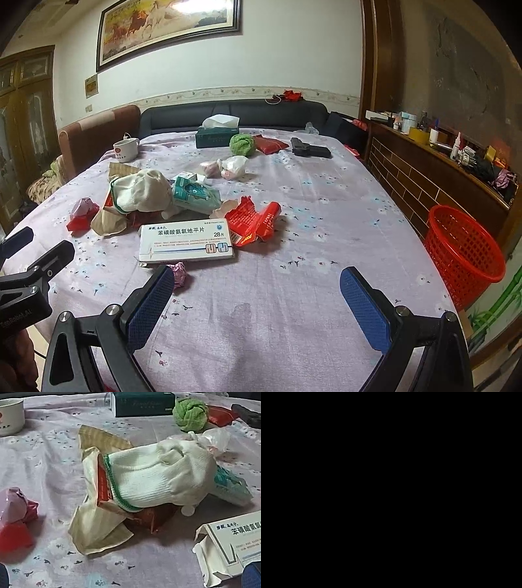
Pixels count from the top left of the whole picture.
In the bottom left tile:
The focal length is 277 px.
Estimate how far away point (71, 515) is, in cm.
29.7
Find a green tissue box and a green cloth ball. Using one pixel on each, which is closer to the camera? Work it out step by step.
Green tissue box: at (142, 399), depth ~ 62.2 cm
Green cloth ball: at (189, 413), depth ~ 53.1 cm
Depths: 53.1 < 62.2
Closer: green cloth ball
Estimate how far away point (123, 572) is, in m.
0.22
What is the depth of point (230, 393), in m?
1.51
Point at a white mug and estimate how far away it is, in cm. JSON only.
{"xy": [5, 416], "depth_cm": 51.7}
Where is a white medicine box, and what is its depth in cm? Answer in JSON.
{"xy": [257, 543], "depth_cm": 20.9}
